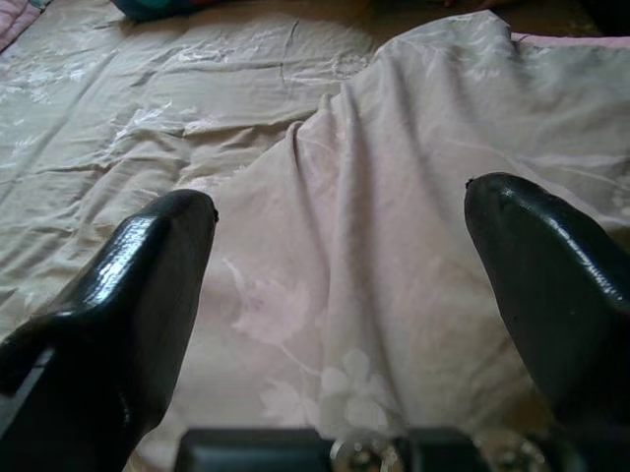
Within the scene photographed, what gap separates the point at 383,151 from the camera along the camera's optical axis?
0.368 m

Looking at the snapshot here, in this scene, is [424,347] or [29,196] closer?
[424,347]

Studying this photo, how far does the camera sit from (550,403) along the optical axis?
0.073m

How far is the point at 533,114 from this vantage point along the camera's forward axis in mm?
356

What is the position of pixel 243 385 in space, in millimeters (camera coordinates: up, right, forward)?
(-96, -46, 253)

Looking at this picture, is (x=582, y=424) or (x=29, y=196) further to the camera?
(x=29, y=196)

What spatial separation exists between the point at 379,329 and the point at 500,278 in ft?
0.525

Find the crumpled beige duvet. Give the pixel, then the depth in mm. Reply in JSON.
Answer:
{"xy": [434, 197], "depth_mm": 318}

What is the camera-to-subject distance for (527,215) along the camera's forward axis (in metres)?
0.076

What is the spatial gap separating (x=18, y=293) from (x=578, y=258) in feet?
2.033

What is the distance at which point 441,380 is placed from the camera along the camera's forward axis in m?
0.221

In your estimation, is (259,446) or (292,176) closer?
(259,446)

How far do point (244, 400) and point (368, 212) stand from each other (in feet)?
0.548

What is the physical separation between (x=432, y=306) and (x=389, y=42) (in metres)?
0.402

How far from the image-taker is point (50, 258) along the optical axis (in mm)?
540

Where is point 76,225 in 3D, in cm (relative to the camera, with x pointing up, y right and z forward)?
(1.5, -35.1, 57.3)

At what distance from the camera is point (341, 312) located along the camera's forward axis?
0.241 meters

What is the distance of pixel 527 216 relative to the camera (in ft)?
0.251
